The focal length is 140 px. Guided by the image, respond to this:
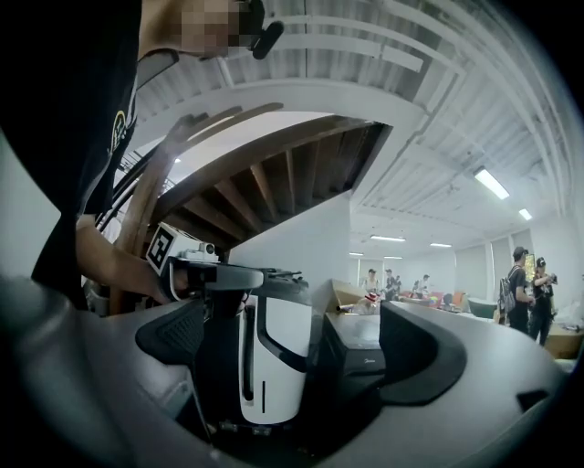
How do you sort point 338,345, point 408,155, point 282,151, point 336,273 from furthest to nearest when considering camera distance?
point 336,273, point 408,155, point 282,151, point 338,345

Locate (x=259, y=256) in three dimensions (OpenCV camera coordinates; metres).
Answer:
(-0.456, 0.346, 1.940)

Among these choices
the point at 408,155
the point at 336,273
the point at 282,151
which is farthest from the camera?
the point at 336,273

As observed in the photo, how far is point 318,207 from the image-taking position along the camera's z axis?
2073mm

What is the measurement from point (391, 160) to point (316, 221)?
1273mm

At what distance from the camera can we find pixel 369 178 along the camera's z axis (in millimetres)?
1605

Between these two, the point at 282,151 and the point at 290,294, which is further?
the point at 282,151

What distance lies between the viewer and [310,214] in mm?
2051

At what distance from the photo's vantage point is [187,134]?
86.1cm

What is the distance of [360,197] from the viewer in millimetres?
2067

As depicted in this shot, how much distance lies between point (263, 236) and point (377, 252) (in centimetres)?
479.8

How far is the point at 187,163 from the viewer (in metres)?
0.835

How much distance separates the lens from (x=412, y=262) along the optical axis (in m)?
4.654

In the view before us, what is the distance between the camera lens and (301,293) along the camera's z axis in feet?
2.257

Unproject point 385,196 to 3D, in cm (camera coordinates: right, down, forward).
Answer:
(176.7, -68.1, 223.9)

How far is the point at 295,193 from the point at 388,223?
2867 millimetres

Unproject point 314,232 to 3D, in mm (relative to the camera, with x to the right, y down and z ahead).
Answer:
(342, 3, 2005)

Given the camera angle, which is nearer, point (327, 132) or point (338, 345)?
point (338, 345)

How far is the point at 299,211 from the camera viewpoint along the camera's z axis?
2.013 meters

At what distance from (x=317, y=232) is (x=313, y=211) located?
0.327 metres

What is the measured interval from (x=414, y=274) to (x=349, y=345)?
6592mm

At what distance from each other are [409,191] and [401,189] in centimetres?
18.3

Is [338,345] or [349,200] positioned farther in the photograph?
[349,200]
